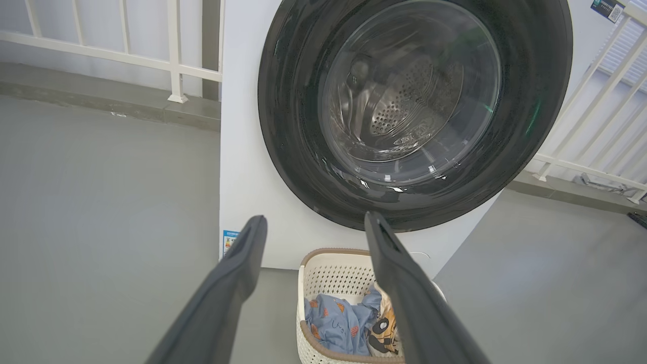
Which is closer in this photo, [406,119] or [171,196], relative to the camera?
[406,119]

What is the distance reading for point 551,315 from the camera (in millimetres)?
695

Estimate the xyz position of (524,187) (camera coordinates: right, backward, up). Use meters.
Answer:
(1.174, -1.425, -0.054)

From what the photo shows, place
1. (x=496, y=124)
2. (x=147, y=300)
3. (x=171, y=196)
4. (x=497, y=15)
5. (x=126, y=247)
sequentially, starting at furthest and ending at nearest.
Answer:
(x=171, y=196)
(x=126, y=247)
(x=147, y=300)
(x=496, y=124)
(x=497, y=15)

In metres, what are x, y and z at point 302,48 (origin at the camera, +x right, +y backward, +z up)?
(-0.027, -0.321, 0.167)

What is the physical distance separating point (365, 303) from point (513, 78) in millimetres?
492

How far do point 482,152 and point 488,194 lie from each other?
0.264 ft

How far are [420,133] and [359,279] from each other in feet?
1.141

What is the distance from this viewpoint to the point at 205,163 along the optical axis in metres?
0.905

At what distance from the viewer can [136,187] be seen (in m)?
0.715

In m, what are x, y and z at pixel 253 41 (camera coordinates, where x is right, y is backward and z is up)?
(-0.092, -0.328, 0.181)

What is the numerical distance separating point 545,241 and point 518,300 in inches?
19.71

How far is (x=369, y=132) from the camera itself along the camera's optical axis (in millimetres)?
459

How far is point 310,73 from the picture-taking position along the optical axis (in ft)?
1.152

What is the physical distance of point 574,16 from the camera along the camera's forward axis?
347 millimetres

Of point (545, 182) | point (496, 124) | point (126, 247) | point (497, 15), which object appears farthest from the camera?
point (545, 182)

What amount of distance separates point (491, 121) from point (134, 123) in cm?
123.8

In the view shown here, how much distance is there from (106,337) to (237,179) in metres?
0.346

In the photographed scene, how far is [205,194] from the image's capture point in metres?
0.760

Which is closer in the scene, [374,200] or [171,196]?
[374,200]

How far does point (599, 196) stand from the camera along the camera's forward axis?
1489mm

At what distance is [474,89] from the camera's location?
1.325ft

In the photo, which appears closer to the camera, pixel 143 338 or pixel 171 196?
pixel 143 338
